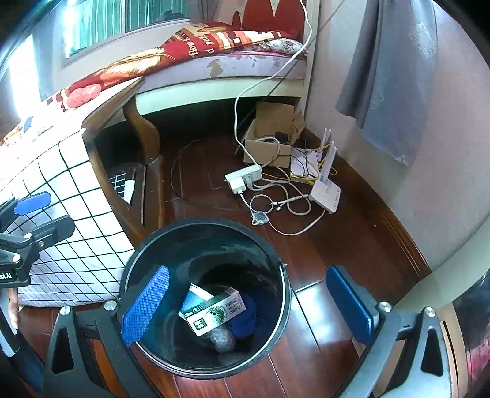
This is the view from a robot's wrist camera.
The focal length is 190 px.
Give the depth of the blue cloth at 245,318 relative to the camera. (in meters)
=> Roughly 0.376 m.
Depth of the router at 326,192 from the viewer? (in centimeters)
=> About 64.4 cm.
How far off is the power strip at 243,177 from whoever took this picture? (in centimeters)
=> I'd say 67.0 cm.
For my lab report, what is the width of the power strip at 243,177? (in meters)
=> 0.079 m
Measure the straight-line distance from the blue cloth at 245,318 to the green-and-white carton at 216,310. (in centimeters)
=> Close to 7.4 cm.
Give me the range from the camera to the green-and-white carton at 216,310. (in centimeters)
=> Estimated at 35.1 cm.
